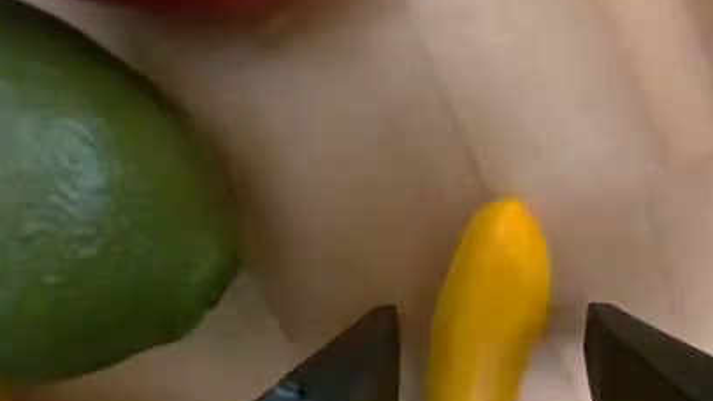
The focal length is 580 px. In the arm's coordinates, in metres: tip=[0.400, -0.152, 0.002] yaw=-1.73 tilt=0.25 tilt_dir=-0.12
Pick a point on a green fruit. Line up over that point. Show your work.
Green fruit: at (57, 257)
Where the gripper would land: (488, 336)
Offset right in the picture ≈ -0.055 m
Offset up in the picture ≈ 0.021 m
Picture right, in the arm's axes = (cos(yaw), sin(yaw)) = (cos(-1.73), sin(-1.73)) = (-0.159, -0.987)
Picture up, in the arm's axes = (-sin(yaw), cos(yaw)) = (0.987, -0.159)
Move = offset right * picture right + offset up * picture up = -0.055 * (-0.159, -0.987) + 0.021 * (0.987, -0.159) = (0.029, 0.051) m
Goal = tip + move = (0.400, -0.152) + (0.029, 0.051) = (0.429, -0.101) m
Length of the move = sqrt(0.029^2 + 0.051^2) = 0.059 m
Lined up before the move (within 0.02 m)? 0.059 >= 0.02, so no
